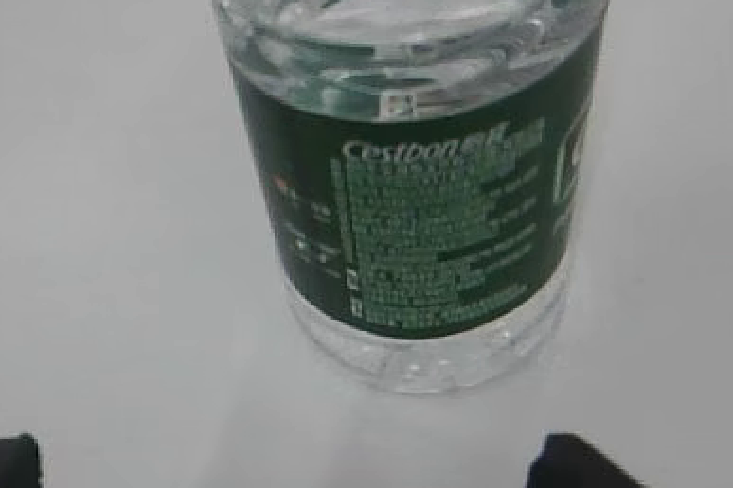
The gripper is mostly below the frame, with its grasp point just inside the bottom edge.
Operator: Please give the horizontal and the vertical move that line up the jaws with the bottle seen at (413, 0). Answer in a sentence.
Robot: To aim the arm at the bottle seen at (413, 0), jog it 1.9 cm right and 5.5 cm up.
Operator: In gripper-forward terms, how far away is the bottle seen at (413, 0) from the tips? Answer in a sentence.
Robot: The approach depth from the fingertips to the bottle seen at (413, 0) is about 2.8 cm.
